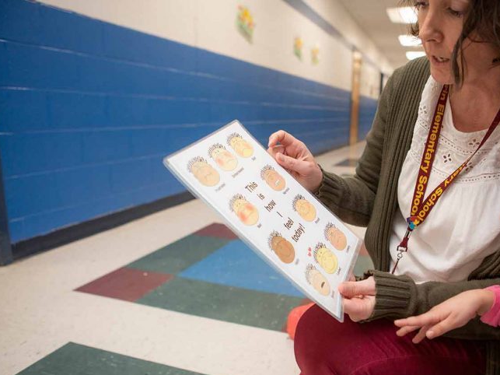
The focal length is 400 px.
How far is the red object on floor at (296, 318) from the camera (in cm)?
137.4
